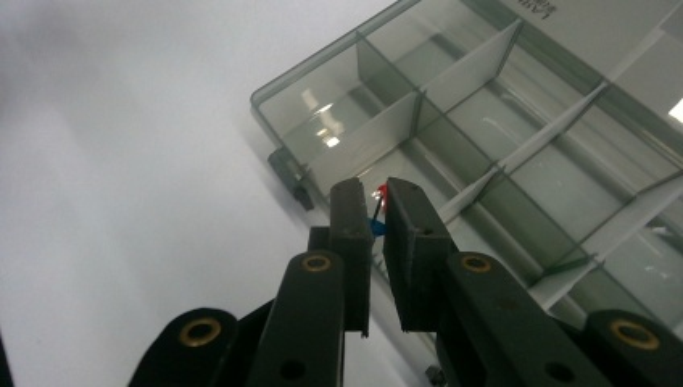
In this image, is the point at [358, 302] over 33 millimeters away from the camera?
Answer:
yes
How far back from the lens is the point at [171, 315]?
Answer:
The depth is 173 millimeters.
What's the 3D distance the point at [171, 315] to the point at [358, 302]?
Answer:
~134 millimeters
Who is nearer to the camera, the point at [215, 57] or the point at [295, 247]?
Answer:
The point at [295, 247] is closer to the camera.
